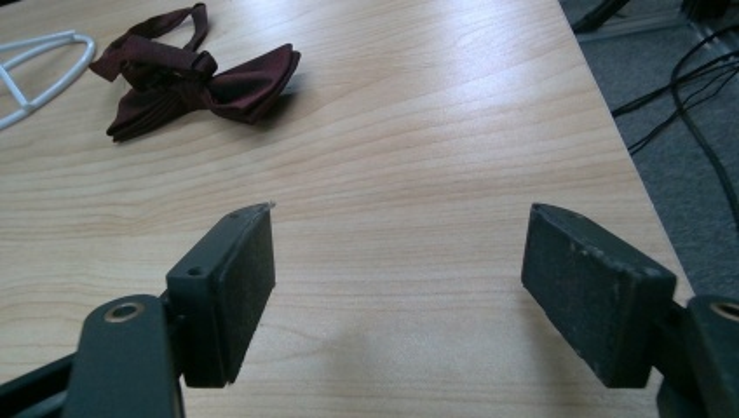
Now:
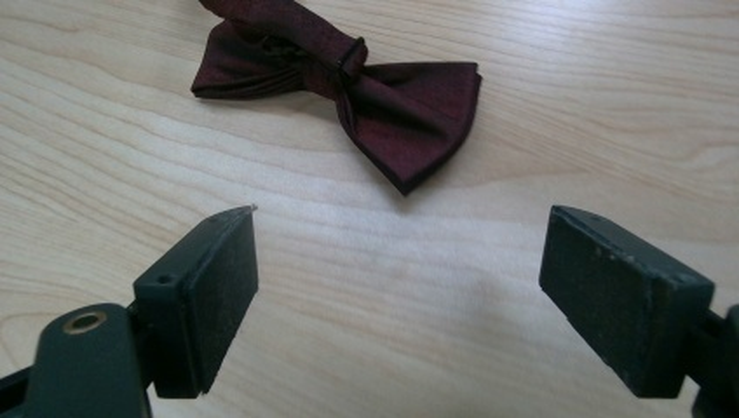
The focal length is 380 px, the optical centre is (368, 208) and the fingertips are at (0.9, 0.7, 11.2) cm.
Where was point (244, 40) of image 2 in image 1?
[140, 92]
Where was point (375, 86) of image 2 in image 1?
[224, 76]
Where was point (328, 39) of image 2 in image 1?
[181, 55]
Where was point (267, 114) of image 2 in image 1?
[165, 133]
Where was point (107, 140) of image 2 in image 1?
[49, 191]
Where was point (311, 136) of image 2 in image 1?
[197, 132]
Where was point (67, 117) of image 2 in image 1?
[20, 190]
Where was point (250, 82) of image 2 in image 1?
[145, 111]
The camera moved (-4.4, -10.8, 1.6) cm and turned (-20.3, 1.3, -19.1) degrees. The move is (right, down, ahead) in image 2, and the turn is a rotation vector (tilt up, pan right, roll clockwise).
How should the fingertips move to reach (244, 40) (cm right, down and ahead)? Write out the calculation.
In image 1: (140, 92)
Lens distortion: small
Without the rotation = (140, 92) rotated by (20.3, -1.3, 19.1) degrees = (160, -180)
Shift in y = -180 − 40 = -220 px
Pixels from centre = -180 − 208 = -388 px
Depth = (focal length × move down − pixels from centre × move ahead) / shift = (380 × (-10.8) − (-388) × 1.6) / (-220) = (-4104 − (-620.8)) / (-220) = -3483.2 / (-220) = 15.8 cm
Right of the camera = (x − centre x) × depth / focal length = (244 − 368) × 15.8 / 380 = -5.2 cm
Down from the camera = (y − centre y) × depth / focal length = (40 − 208) × 15.8 / 380 = -7.0 cm
Offset = (right, down, depth) − fingertips = (-5.2, -7.0, 15.8) − (0.9, 0.7, 11.2) = (-6.1, -7.7, 4.6) cm
If I closed now, would that point be between the fingertips? no
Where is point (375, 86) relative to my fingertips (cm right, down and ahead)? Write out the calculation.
In image 1: (224, 76)
Lens distortion: small
Without the rotation = (224, 76) rotated by (20.3, -1.3, 19.1) degrees = (267, -162)
Shift in y = -162 − 86 = -248 px
Pixels from centre = -162 − 208 = -370 px
Depth = (focal length × move down − pixels from centre × move ahead) / shift = (380 × (-10.8) − (-370) × 1.6) / (-248) = (-4104 − (-592)) / (-248) = -3512 / (-248) = 14.2 cm
Right of the camera = (x − centre x) × depth / focal length = (375 − 368) × 14.2 / 380 = 0.3 cm
Down from the camera = (y − centre y) × depth / focal length = (86 − 208) × 14.2 / 380 = -4.6 cm
Offset = (right, down, depth) − fingertips = (0.3, -4.6, 14.2) − (0.9, 0.7, 11.2) = (-0.6, -5.3, 3.0) cm
If I closed now, would that point be between the fingertips? no
